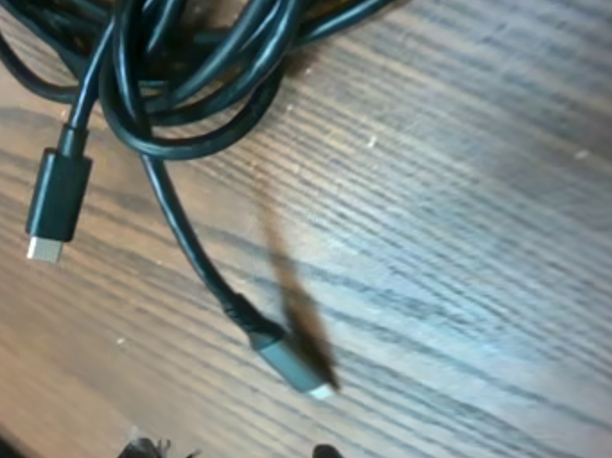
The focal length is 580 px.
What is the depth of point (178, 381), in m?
0.21
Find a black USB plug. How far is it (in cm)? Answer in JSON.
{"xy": [63, 169], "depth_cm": 13.3}
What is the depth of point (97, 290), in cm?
21.2
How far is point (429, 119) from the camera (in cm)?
12.5
